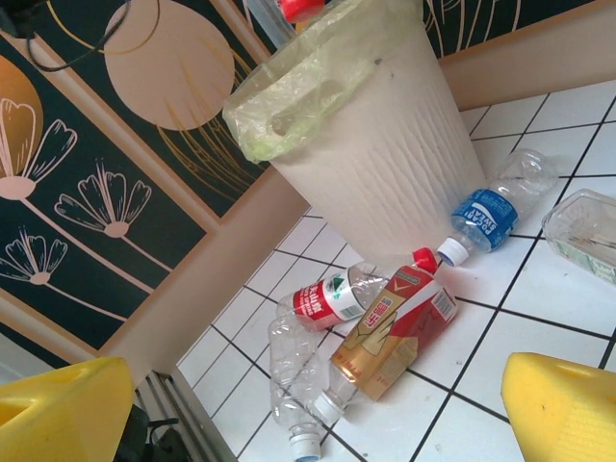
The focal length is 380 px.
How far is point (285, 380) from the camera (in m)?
0.433
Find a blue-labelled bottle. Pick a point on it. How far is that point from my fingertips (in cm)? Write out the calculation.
Where the fingertips would meet: at (316, 375), depth ≈ 9.3 cm
Blue-labelled bottle: at (488, 216), depth ≈ 41.8 cm
Ahead = object depth - fingertip depth = 41.8 - 9.3 = 32.5 cm
Right of the fingertips ≈ 19.8 cm
Down from the fingertips ≈ -5.5 cm
Distance = sqrt(ahead^2 + right^2 + down^2) = sqrt(32.5^2 + 19.8^2 + (-5.5)^2) = 38.5 cm
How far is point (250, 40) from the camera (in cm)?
83.5
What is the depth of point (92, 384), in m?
0.078
